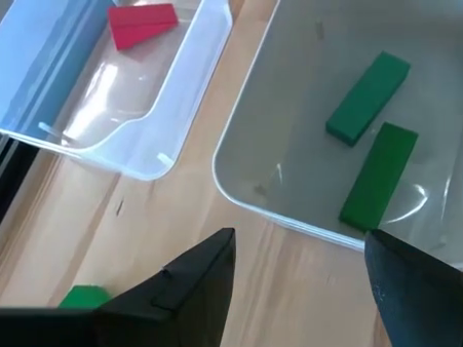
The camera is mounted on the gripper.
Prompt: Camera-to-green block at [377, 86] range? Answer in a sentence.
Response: The green block at [377, 86] has a depth from the camera of 244 millimetres.

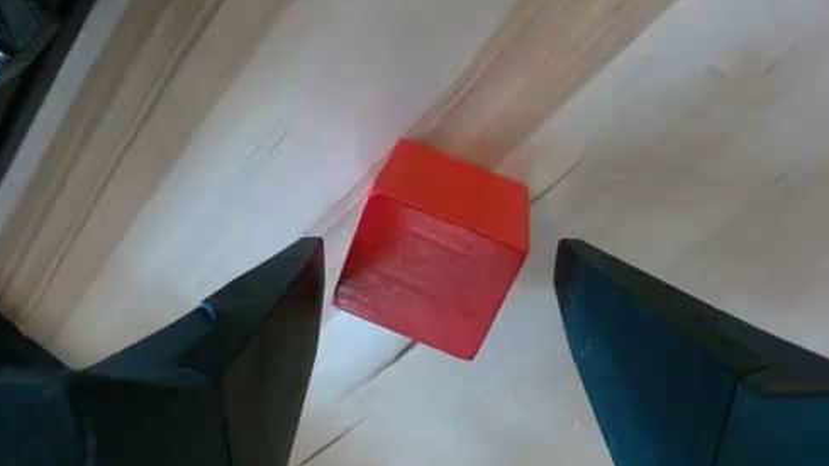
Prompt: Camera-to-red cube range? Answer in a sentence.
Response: The red cube has a depth from the camera of 100 millimetres.

